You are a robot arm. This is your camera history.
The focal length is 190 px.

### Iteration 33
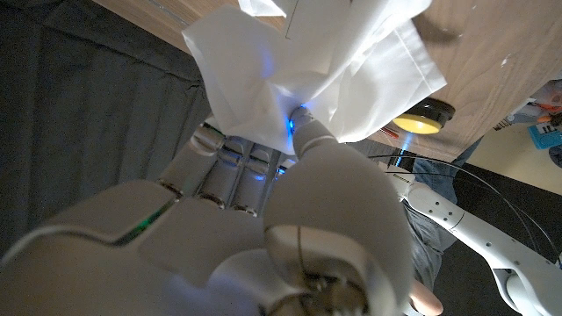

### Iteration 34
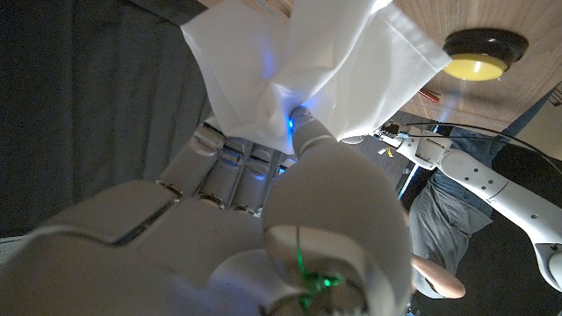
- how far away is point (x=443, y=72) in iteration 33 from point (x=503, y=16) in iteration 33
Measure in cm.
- 9.3 centimetres
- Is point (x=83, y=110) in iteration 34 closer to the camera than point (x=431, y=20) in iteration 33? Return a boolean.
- false
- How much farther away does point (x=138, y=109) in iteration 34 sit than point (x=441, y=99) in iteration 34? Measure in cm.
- 10.0 centimetres
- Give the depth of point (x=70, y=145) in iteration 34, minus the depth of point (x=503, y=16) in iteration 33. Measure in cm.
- 48.8 centimetres
